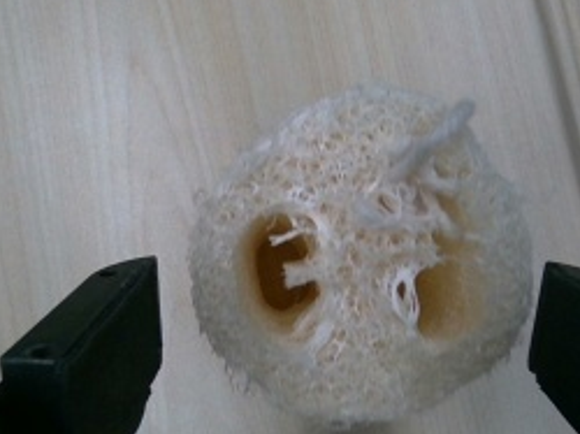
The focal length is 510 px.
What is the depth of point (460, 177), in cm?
8.5
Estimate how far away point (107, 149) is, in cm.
17.4
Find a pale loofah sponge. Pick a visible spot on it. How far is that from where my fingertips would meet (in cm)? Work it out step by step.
Where the fingertips would meet: pixel (336, 277), depth ≈ 11.2 cm
Pale loofah sponge: pixel (360, 254), depth ≈ 8.7 cm
Ahead = object depth - fingertip depth = 8.7 - 11.2 = -2.5 cm
Right of the fingertips ≈ 0.2 cm
Down from the fingertips ≈ -0.5 cm
Distance = √(ahead² + right² + down²) = √((-2.5)² + 0.2² + (-0.5)²) = 2.6 cm
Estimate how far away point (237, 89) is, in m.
0.174
